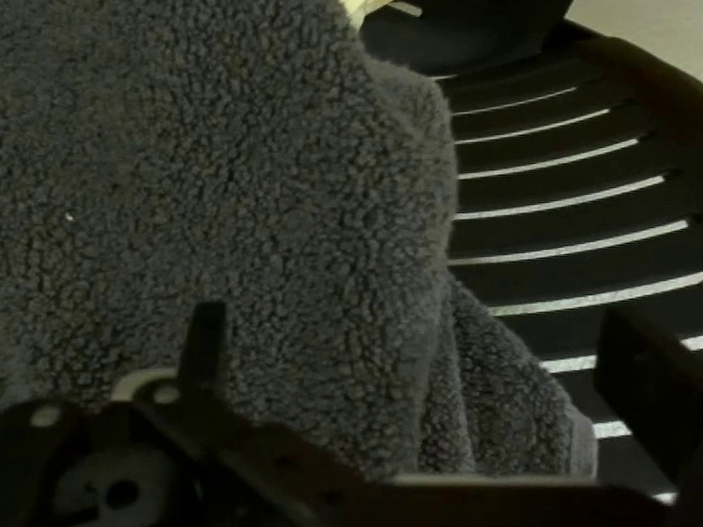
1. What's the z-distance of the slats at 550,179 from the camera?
about 0.319 m
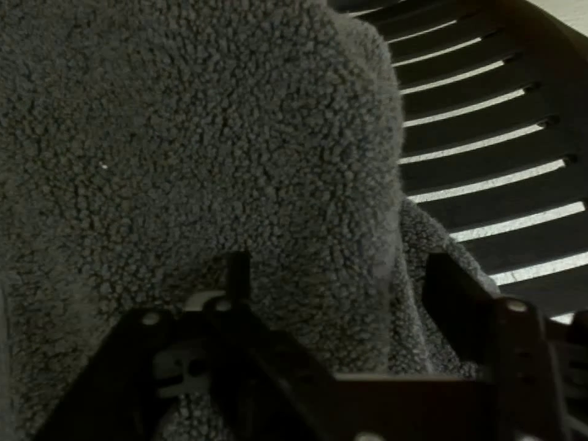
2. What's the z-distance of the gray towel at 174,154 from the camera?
about 0.160 m
